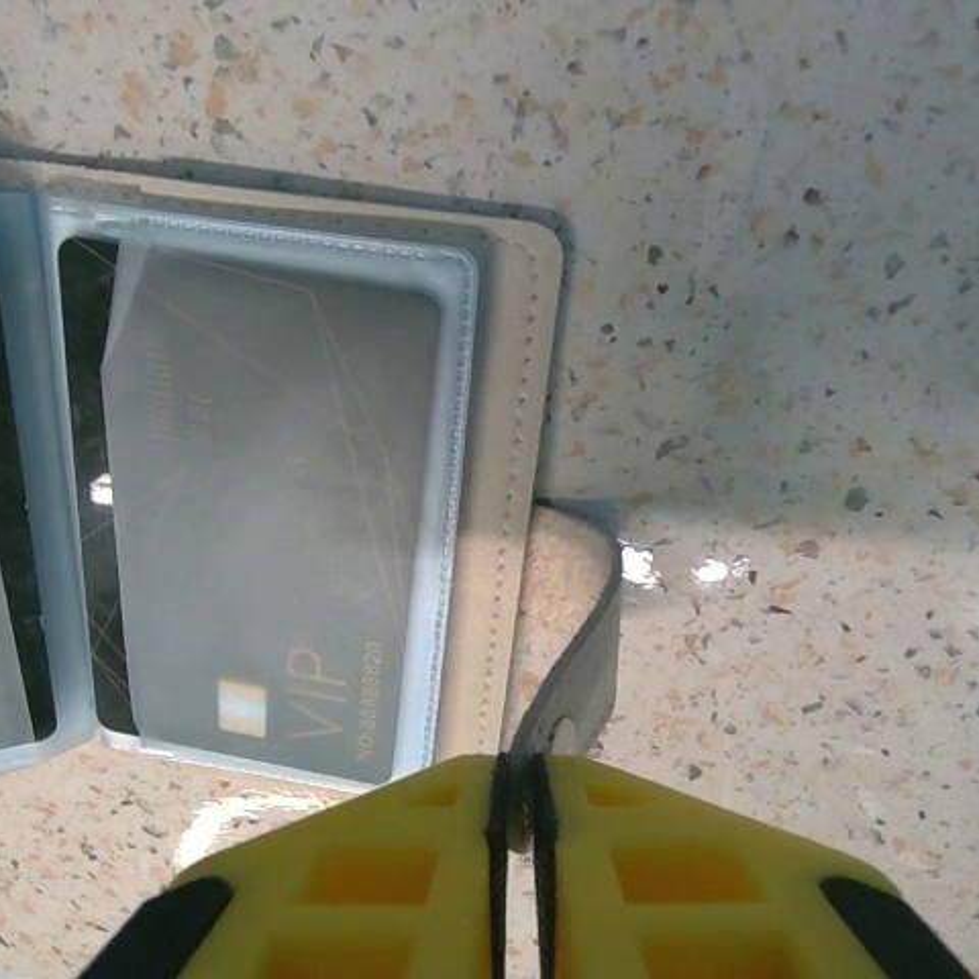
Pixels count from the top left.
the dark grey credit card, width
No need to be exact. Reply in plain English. roughly 0.05 m
